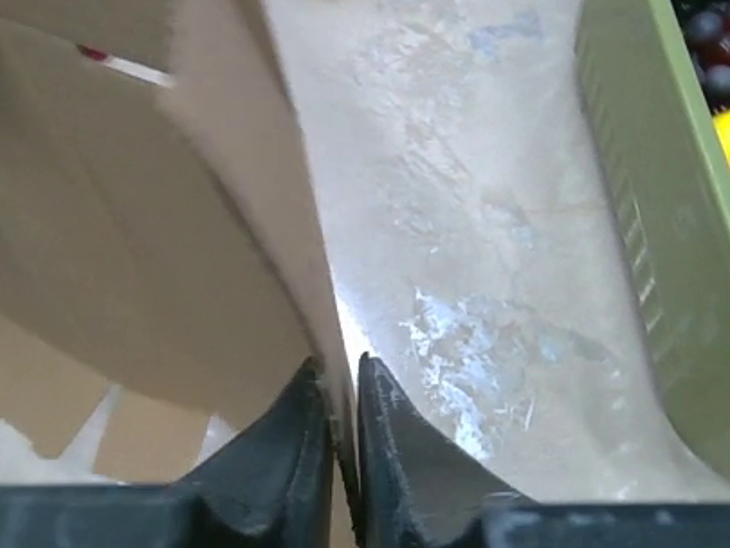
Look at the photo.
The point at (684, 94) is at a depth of 27.9 centimeters.
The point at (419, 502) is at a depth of 7.4 centimeters.
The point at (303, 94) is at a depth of 50.0 centimeters.
